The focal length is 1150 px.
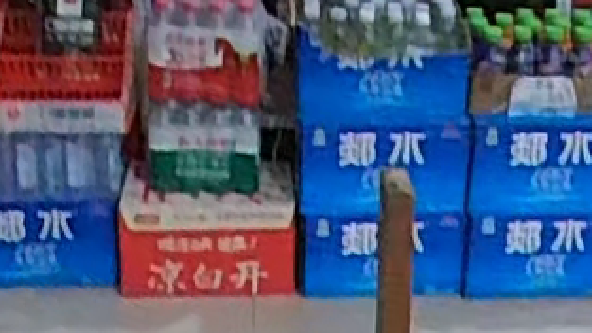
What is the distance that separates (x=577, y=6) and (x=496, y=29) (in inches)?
10.75

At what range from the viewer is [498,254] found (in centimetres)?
267.0

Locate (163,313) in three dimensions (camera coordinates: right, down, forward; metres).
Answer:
(-0.287, 0.318, 2.517)

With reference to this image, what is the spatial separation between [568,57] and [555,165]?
0.885 ft

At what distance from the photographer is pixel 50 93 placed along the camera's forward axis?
2694 millimetres

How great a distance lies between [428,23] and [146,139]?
0.723m

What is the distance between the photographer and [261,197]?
2741mm

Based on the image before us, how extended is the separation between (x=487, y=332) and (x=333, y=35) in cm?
79.5

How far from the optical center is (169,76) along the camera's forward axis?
8.669 ft

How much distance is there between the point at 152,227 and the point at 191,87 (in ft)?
1.129

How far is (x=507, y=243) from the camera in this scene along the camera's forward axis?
2.648 m

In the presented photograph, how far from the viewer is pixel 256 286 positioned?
9.050 feet

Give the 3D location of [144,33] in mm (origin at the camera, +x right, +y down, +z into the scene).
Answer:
(-363, -320, 2764)

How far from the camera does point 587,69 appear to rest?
2.695 metres

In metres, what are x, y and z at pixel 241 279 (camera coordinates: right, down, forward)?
(-0.130, 0.268, 2.756)

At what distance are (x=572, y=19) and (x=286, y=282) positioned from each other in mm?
931

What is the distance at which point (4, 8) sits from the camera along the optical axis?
9.258 ft

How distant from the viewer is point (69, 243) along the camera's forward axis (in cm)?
276.9
